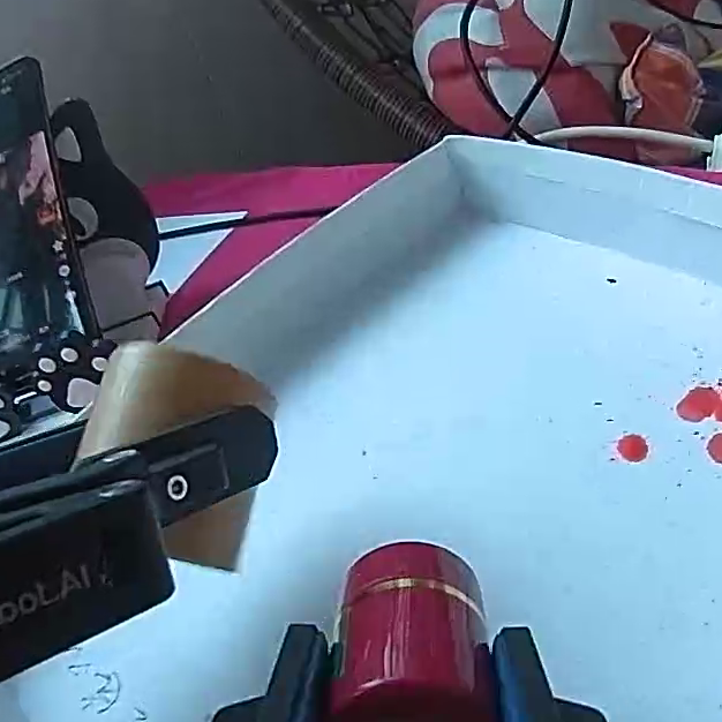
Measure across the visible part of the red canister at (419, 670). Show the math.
Physical size ≈ 2.3 cm
Edge pixels: (339, 670), (490, 670)
Size in the image = 490 - 339 = 151 px
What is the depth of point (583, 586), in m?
0.189
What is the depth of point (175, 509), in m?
0.137
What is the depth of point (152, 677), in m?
0.208
